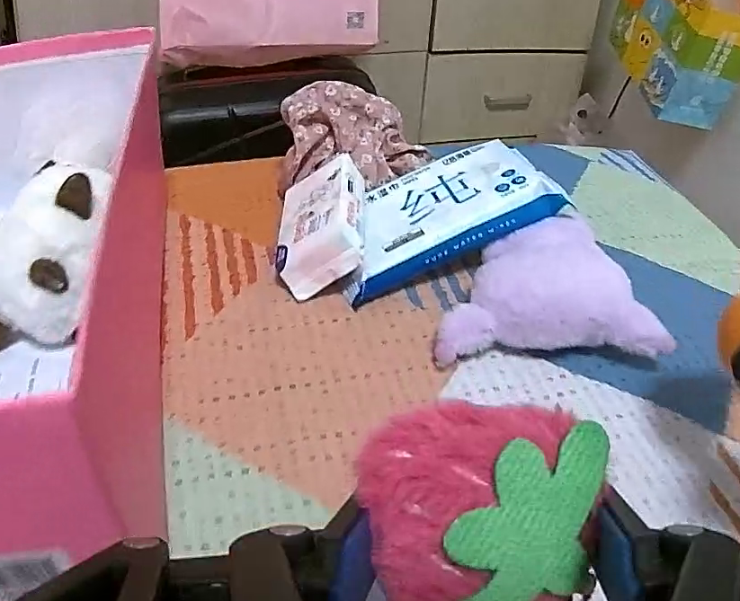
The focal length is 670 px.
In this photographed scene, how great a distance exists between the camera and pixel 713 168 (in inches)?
37.06

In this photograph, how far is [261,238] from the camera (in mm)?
379

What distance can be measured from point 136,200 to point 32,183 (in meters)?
0.070

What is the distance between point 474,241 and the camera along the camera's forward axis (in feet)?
1.103

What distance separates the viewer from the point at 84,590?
8.2 centimetres

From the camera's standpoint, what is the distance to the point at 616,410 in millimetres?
281

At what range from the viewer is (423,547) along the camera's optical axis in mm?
127

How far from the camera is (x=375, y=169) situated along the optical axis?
0.390m

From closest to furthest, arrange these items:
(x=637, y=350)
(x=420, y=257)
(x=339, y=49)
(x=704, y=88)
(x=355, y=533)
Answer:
1. (x=355, y=533)
2. (x=637, y=350)
3. (x=420, y=257)
4. (x=704, y=88)
5. (x=339, y=49)

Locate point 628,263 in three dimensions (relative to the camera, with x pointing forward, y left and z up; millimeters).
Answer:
(376, -152, 23)

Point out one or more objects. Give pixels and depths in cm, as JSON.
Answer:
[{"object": "purple plush", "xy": [553, 301], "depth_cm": 29.4}, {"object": "blue wet-wipe pack", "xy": [449, 215], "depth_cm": 33.8}, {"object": "small white pack", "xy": [319, 225], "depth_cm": 33.1}, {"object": "floral cloth", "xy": [347, 126], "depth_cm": 40.5}]

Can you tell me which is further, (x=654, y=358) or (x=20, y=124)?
(x=20, y=124)

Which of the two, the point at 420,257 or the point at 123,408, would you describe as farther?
the point at 420,257

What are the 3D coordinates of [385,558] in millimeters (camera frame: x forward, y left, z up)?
(130, -2, -52)

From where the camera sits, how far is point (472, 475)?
0.133 metres

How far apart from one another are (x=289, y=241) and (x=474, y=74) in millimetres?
980

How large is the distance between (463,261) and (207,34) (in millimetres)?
680

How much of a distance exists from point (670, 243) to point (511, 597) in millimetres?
339
